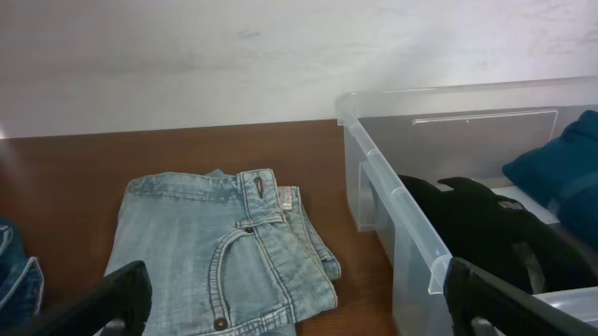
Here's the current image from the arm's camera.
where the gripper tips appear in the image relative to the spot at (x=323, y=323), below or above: above
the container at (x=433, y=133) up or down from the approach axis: down
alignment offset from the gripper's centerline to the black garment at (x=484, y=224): right 16 cm, down 8 cm
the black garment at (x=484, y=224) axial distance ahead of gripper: 14 cm
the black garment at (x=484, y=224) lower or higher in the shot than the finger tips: higher
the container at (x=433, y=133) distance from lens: 38 cm
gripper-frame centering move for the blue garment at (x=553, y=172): right 29 cm, down 8 cm
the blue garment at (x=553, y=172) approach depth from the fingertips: 24 cm
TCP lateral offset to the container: right 17 cm
